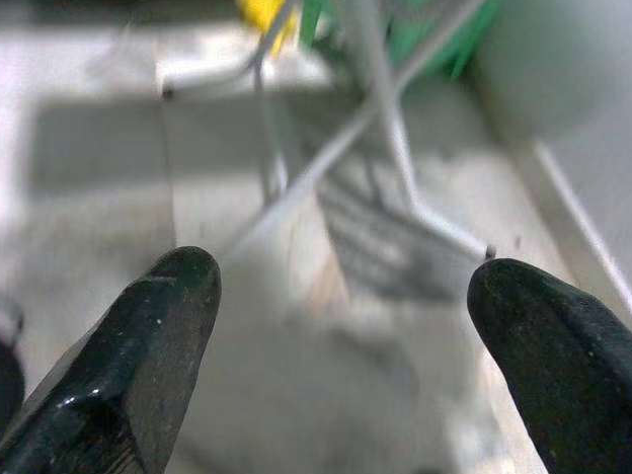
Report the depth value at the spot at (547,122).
Approx. 88.0cm.
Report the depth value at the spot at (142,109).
Approx. 89.3cm.
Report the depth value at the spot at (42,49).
Approx. 92.4cm.
